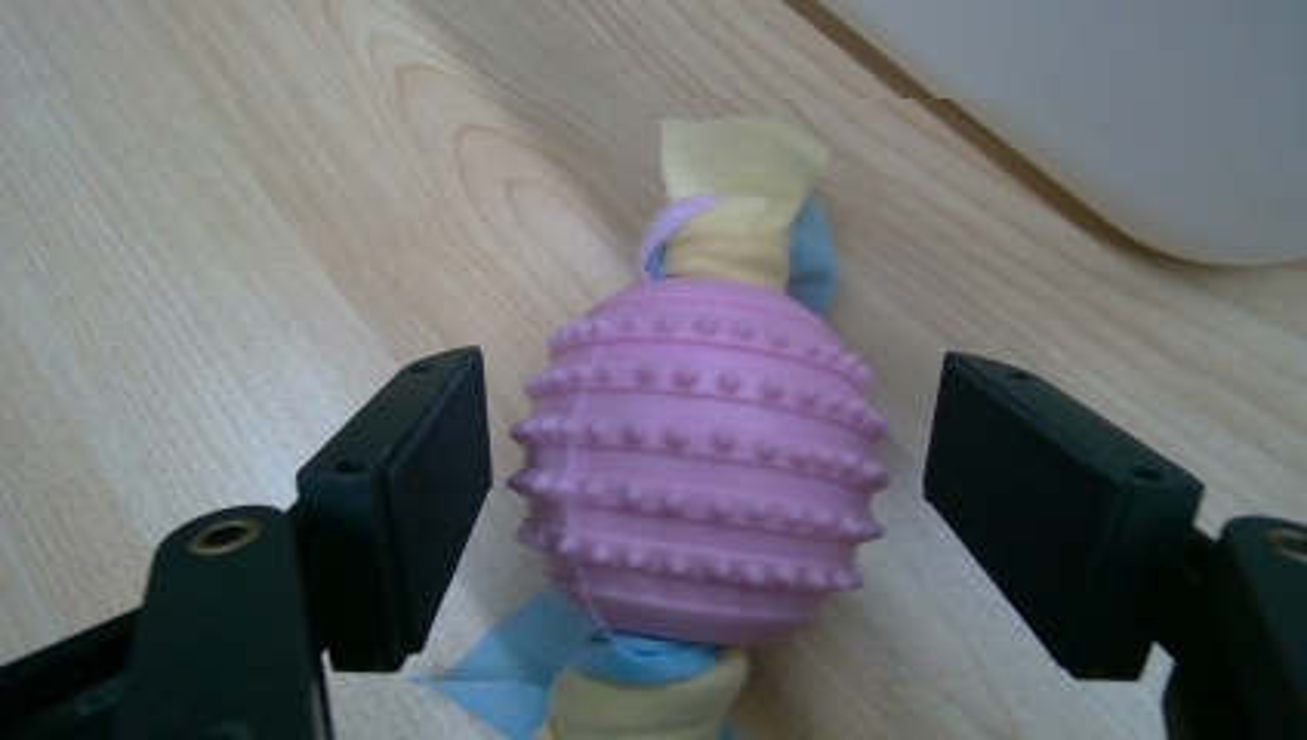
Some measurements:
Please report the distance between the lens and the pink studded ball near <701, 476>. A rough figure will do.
Approximately 7 centimetres.
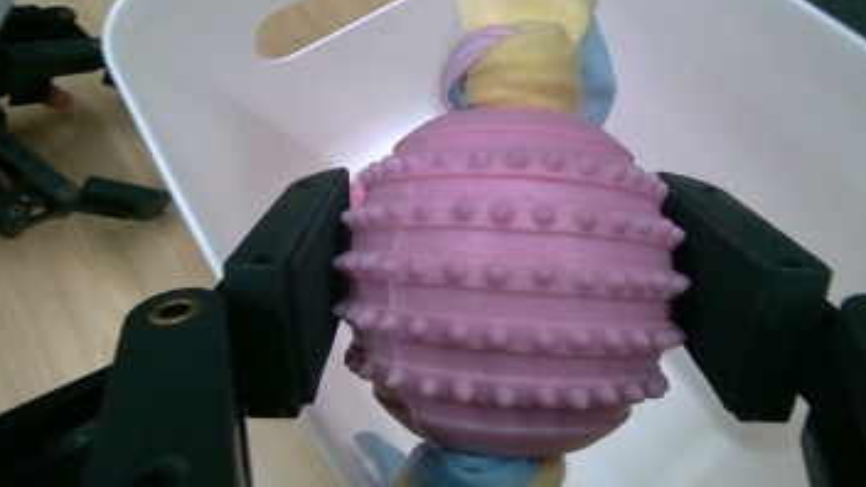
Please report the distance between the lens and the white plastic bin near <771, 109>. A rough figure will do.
Approximately 19 centimetres.
